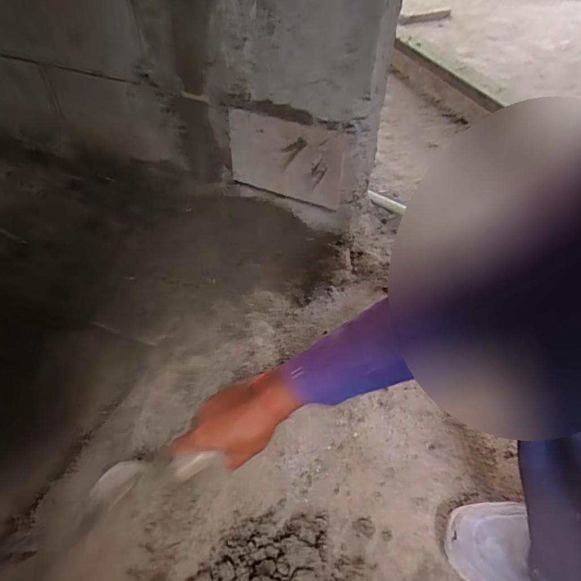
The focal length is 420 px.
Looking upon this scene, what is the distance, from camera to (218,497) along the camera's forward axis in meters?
0.535

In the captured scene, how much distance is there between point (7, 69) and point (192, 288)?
28.48 inches

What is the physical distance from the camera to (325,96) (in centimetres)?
67.9

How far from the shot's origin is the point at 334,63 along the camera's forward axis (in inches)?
24.06

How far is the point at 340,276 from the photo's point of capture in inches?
31.11

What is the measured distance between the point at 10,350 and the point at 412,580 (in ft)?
2.234

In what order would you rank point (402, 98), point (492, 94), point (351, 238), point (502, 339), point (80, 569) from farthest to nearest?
1. point (402, 98)
2. point (492, 94)
3. point (351, 238)
4. point (80, 569)
5. point (502, 339)

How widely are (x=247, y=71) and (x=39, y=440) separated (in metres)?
0.667

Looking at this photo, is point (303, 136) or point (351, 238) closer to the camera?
point (303, 136)

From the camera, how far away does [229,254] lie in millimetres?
807

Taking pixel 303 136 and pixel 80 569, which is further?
pixel 303 136

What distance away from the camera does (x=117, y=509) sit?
0.521 meters

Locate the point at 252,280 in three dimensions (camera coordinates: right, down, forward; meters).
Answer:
(-0.070, -0.018, 0.776)

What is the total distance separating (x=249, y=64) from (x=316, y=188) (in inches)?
9.26

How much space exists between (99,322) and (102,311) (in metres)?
0.025

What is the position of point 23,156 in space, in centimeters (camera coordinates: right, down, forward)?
(-70.4, -35.3, 110.9)

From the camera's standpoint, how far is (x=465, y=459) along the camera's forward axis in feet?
1.862

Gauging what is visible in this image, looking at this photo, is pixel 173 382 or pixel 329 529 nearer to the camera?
pixel 329 529

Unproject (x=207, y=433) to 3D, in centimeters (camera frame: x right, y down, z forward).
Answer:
(-9.3, 15.9, 47.0)

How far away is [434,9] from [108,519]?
80.69 inches

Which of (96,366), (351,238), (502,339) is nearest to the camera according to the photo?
(502,339)

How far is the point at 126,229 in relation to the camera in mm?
865

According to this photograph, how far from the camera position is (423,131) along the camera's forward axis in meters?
1.210
